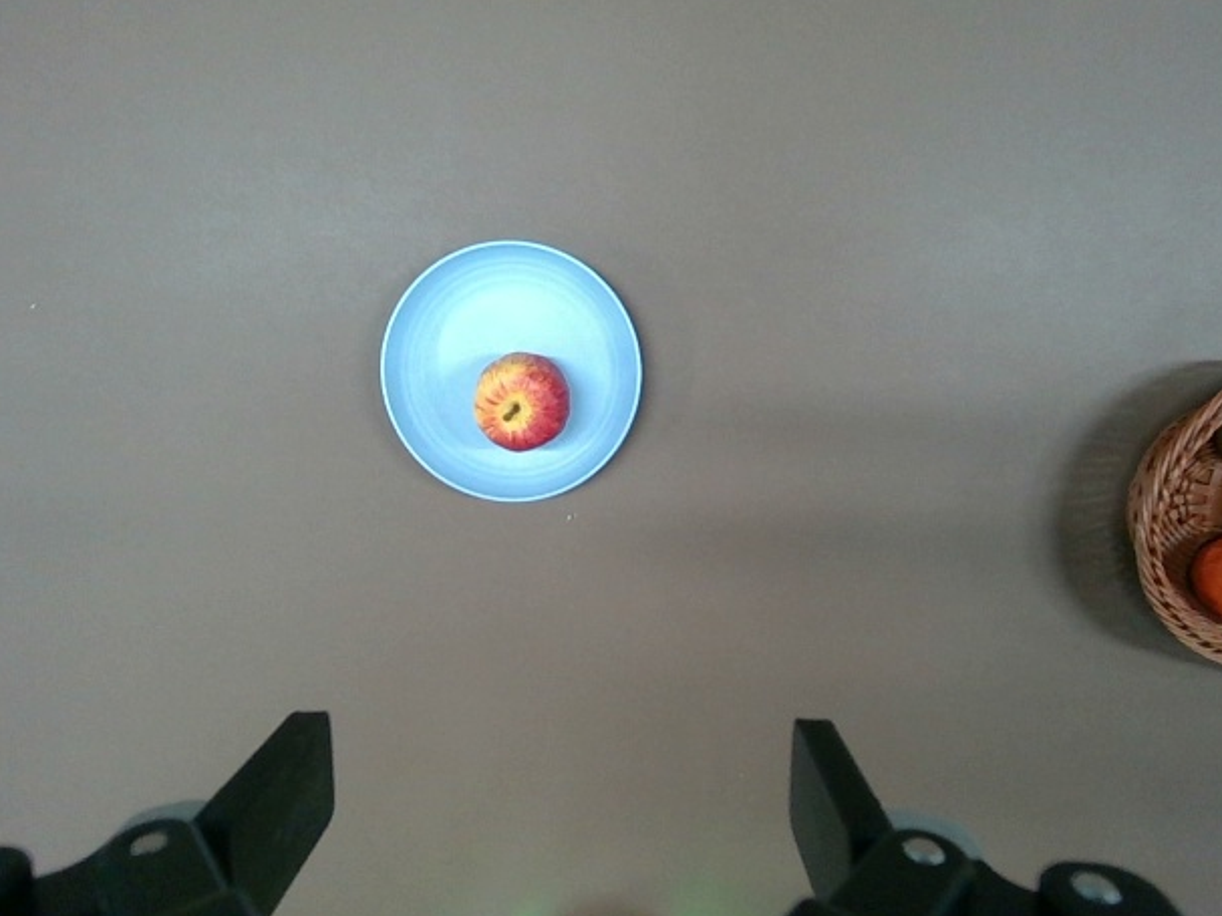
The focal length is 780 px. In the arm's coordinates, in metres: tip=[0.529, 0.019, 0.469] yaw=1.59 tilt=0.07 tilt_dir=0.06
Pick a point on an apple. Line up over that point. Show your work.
Apple: pixel (522, 391)
Going straight down, the gripper lands at: (597, 461)
Error right in the image ≈ -0.052 m
Error up in the image ≈ 0.058 m
Image right, in the arm's axes = (cos(yaw), sin(yaw)) = (cos(1.59), sin(1.59)) = (-0.019, 1.000)
Image up, in the arm's axes = (-sin(yaw), cos(yaw)) = (-1.000, -0.019)
Move = error right · image right + error up · image up = -0.052 · (-0.019, 1.000) + 0.058 · (-1.000, -0.019) = (-0.057, -0.053) m
New position = tip + move = (0.529, 0.019) + (-0.057, -0.053) = (0.472, -0.034) m
Length of the move = √((-0.057)² + (-0.053)²) = 0.078 m
Lined up before moving (within 0.02 m)? 0.078 ≥ 0.02, so no
